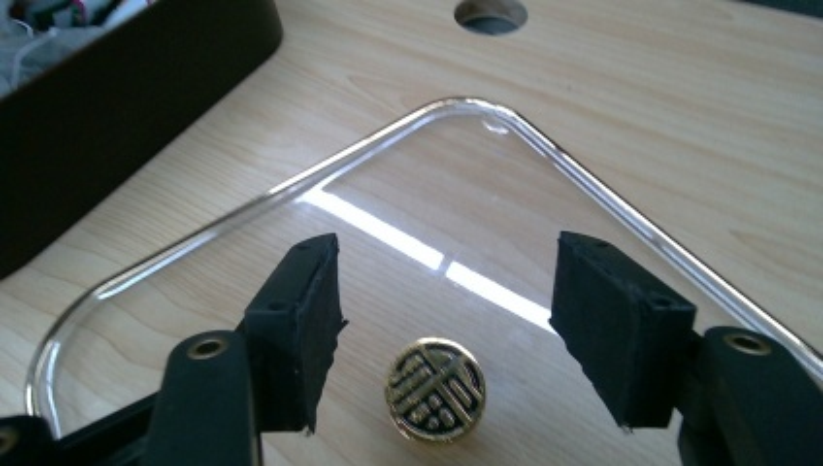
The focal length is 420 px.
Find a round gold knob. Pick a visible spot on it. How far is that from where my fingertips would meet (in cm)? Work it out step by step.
Where the fingertips would meet: pixel (444, 257), depth ≈ 11.2 cm
Round gold knob: pixel (435, 387), depth ≈ 13.8 cm
Ahead = object depth - fingertip depth = 13.8 - 11.2 = 2.6 cm
Right of the fingertips ≈ -0.1 cm
Down from the fingertips ≈ 4.4 cm
Total distance = √(ahead² + right² + down²) = √(2.6² + (-0.1)² + 4.4²) = 5.1 cm
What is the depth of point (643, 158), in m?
0.219
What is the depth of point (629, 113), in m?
0.236
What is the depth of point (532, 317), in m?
0.177
